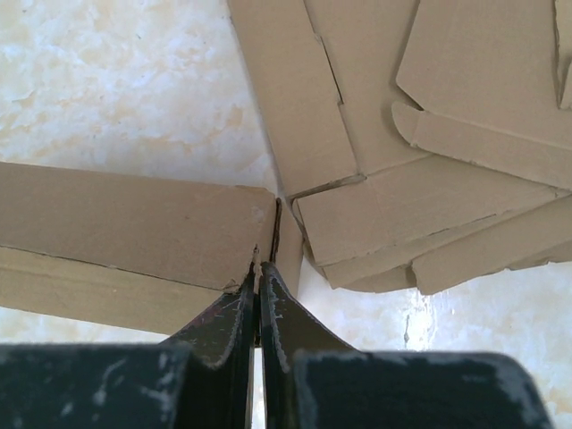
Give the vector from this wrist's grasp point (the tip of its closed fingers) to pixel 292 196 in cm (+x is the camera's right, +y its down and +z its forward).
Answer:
(1.5, -3.6, 15.7)

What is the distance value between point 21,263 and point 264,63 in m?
0.236

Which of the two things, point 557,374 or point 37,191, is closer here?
point 37,191

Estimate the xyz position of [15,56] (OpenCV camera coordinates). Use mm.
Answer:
(-273, -159, 376)

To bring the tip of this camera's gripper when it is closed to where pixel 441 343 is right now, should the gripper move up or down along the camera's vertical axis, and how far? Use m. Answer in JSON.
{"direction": "down", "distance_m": 0.084}

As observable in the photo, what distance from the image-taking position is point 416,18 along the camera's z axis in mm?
298

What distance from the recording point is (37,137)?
36.8cm

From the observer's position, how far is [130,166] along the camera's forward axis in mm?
355

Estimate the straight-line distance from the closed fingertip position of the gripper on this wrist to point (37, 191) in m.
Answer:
0.106

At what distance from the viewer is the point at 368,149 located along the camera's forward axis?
0.305 metres

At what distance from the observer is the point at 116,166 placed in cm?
35.7

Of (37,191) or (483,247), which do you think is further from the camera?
(483,247)

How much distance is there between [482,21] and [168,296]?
1.001 feet

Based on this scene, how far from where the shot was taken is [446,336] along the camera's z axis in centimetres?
31.8

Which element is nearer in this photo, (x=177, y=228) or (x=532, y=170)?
(x=177, y=228)

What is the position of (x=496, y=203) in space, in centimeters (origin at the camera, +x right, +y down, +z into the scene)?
(15.6, -0.8, 29.1)

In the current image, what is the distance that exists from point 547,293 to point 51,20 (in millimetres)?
515

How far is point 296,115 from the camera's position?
1.008 ft

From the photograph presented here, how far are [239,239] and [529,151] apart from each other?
0.819ft

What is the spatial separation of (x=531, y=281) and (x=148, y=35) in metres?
0.399

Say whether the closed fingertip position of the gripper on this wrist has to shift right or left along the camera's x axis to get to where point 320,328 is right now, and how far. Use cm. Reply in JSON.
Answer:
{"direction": "right", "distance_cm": 1.8}

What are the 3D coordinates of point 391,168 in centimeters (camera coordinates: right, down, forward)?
(8.2, -3.6, 30.3)

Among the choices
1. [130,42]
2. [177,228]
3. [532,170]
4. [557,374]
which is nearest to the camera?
[177,228]

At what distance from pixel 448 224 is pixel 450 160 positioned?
0.049m

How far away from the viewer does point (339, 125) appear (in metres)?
0.301

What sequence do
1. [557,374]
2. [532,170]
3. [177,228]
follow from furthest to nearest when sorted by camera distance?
[557,374] > [532,170] > [177,228]

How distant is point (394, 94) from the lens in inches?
12.08
